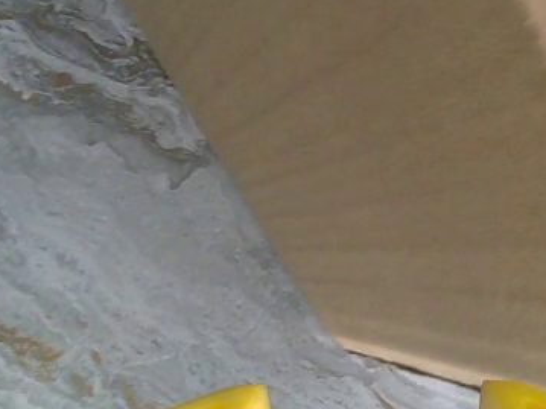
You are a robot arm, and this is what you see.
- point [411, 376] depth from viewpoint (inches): 10.0
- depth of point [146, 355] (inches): 8.5
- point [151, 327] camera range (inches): 8.5
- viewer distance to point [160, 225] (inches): 8.7
